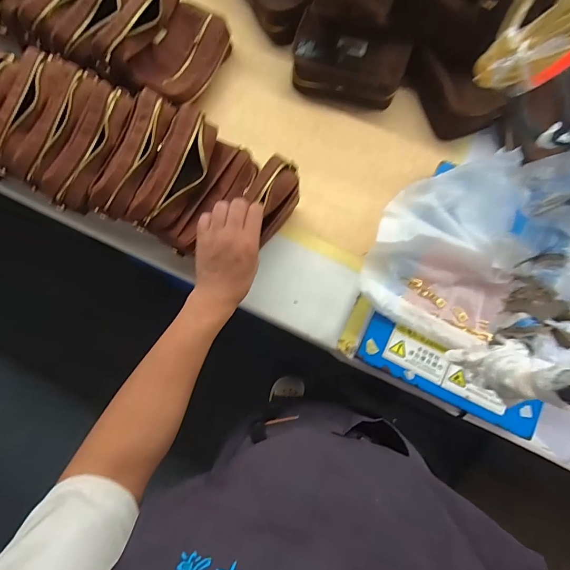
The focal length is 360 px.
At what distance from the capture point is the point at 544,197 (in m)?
0.380

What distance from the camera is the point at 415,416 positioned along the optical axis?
1.103 meters

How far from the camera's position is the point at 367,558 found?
23.2 cm

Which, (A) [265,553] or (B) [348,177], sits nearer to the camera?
(A) [265,553]

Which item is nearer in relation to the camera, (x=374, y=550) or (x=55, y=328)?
(x=374, y=550)

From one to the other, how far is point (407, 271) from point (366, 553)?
39.4cm

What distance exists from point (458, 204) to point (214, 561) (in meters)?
0.535

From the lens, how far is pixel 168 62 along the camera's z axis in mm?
631

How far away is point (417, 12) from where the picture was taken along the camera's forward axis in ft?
1.849

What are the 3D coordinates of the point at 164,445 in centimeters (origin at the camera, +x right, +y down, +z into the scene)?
(-13.0, 17.2, 39.0)

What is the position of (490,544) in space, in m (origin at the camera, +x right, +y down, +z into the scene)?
(0.152, 0.192, 0.269)

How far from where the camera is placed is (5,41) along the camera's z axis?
25.13 inches

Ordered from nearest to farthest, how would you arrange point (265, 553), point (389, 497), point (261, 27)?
point (265, 553)
point (389, 497)
point (261, 27)

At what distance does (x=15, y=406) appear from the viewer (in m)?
1.432

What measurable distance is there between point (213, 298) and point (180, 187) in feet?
0.669

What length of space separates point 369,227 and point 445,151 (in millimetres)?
191

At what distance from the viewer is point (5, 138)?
20.83 inches

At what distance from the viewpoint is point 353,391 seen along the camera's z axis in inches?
49.95

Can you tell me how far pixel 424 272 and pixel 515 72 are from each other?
28.8cm

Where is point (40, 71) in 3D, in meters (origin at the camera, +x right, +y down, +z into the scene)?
(-0.359, -0.313, 0.534)

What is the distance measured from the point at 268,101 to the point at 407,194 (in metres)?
0.304

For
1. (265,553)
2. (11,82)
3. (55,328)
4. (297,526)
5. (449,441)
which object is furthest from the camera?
(55,328)

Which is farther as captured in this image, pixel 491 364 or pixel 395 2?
pixel 395 2
